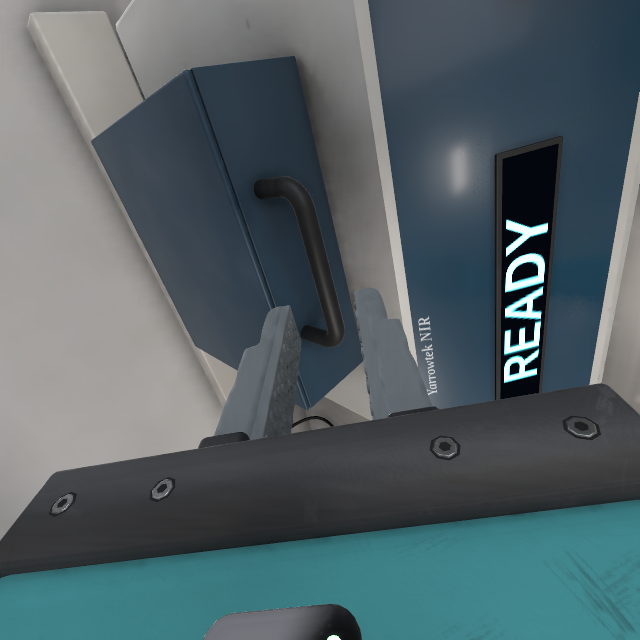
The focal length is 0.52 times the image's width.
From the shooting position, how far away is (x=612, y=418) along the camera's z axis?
0.054 meters

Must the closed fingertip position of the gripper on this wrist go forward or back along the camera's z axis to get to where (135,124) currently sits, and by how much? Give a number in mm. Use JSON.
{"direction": "forward", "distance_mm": 48}

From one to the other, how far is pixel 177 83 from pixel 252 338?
5.82 inches

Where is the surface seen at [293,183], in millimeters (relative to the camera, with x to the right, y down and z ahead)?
(-12, -63, 160)

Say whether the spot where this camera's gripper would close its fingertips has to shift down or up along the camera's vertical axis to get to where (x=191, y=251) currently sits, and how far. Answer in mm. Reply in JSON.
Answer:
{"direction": "up", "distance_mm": 46}

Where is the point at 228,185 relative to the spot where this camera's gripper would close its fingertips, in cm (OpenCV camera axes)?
(-4.7, -6.4, 1.5)

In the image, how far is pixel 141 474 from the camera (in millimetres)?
67

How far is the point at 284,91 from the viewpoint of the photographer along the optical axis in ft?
0.585

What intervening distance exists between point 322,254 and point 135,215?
197mm

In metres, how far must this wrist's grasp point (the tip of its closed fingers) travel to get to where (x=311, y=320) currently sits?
0.072

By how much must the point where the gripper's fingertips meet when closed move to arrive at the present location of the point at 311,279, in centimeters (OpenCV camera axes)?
(-0.8, -2.4, 6.4)

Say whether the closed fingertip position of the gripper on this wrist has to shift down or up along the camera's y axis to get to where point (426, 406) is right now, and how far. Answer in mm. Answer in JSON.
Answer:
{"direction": "down", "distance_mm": 22}

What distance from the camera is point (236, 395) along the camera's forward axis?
0.102 m

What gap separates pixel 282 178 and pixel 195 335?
0.731ft

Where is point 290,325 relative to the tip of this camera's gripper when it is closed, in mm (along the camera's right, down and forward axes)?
(-15, 3, -13)

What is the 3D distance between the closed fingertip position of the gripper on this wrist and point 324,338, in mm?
53

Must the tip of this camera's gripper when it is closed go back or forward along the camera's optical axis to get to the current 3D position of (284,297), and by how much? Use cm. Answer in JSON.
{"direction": "forward", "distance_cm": 5.2}

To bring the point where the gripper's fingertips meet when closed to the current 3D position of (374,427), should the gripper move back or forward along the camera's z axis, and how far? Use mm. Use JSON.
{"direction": "back", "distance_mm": 89}

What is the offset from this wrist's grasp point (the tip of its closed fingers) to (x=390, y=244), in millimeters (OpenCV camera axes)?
(38, -43, 48)

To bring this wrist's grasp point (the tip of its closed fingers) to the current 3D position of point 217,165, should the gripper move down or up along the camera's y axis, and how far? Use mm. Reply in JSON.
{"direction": "up", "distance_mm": 72}
